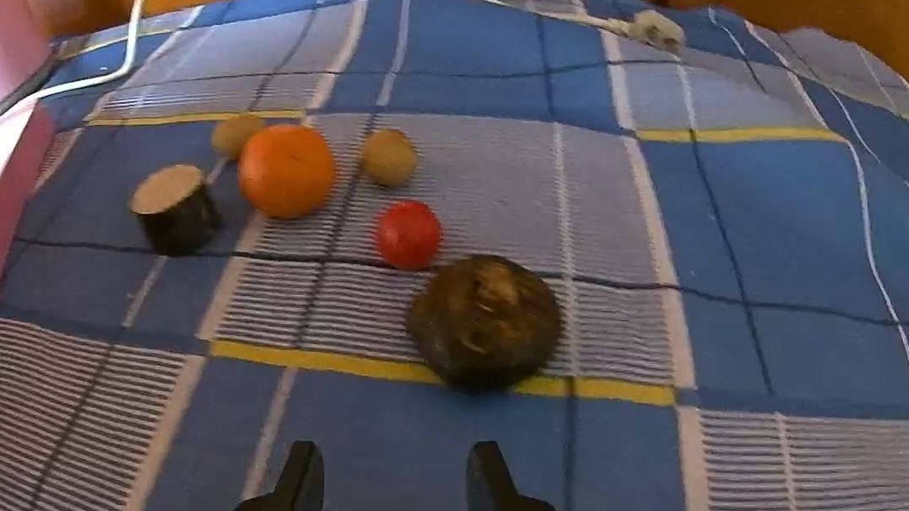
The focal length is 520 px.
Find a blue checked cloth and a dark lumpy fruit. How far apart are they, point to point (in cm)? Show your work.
Blue checked cloth: at (784, 488), depth ≈ 12.5 cm
Dark lumpy fruit: at (483, 320), depth ≈ 15.0 cm
Offset in the image plane ≈ 11.3 cm
Depth offset = 15.0 − 12.5 = 2.5 cm
Total distance = √(offset in the image plane² + depth offset²) = √(11.3² + 2.5²) = 11.6 cm
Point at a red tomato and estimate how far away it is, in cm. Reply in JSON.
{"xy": [408, 232], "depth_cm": 18.3}
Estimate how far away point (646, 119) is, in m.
0.239
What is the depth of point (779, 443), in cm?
13.5
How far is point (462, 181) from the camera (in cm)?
22.4
